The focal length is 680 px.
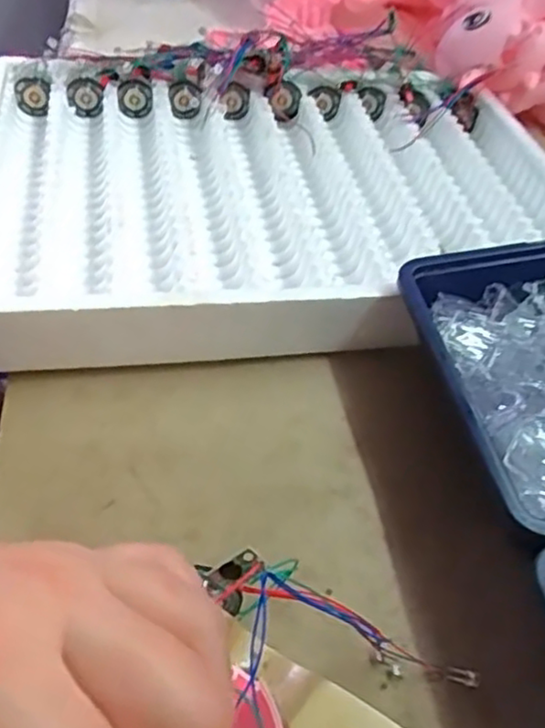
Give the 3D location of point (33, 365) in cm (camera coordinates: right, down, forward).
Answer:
(-10.8, 0.1, 30.8)

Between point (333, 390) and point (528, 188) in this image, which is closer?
point (333, 390)

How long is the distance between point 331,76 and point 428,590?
0.369 meters

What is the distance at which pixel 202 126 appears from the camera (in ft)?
1.458

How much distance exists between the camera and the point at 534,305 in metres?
0.310

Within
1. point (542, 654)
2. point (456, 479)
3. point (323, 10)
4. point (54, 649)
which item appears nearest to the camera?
point (54, 649)

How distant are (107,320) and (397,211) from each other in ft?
0.617

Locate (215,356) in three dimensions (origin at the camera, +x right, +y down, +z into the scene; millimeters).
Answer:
(-27, -4, 324)

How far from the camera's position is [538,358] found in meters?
0.289

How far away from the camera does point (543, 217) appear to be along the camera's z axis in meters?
0.406

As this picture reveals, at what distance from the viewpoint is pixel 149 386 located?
0.318 metres

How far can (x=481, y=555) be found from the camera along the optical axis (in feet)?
0.867

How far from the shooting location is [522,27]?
18.32 inches

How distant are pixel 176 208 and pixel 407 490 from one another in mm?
187

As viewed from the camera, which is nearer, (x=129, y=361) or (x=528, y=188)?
(x=129, y=361)

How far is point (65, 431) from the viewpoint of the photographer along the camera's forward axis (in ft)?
0.977

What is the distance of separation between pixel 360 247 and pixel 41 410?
0.605 ft

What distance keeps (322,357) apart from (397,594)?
0.124 metres

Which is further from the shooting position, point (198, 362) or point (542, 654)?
point (198, 362)

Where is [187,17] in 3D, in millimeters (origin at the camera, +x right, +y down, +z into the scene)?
(-83, -339, 659)

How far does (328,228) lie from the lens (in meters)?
0.396

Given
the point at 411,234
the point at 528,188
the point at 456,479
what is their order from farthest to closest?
the point at 528,188 → the point at 411,234 → the point at 456,479

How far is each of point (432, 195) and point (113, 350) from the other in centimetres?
22.0
